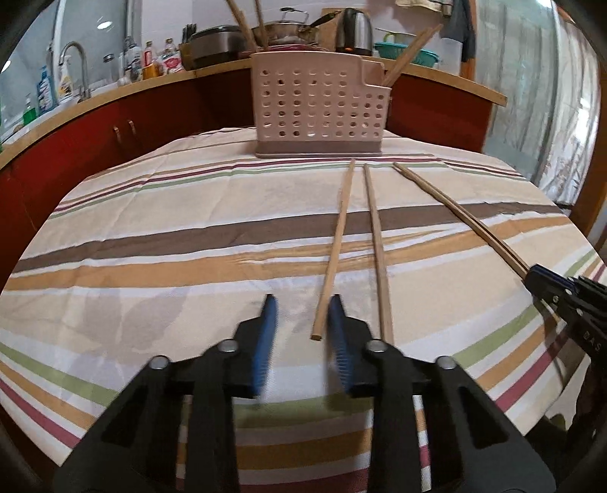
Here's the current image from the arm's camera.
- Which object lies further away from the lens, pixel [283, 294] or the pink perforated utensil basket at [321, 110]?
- the pink perforated utensil basket at [321, 110]
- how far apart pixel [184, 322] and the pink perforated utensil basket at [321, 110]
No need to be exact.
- 27 centimetres
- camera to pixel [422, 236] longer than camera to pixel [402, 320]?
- yep
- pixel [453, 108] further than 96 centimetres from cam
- nope
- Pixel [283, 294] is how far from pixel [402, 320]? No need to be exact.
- 7 centimetres
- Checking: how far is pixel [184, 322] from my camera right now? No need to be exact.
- 12 centimetres
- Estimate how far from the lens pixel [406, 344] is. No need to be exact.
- 11 centimetres
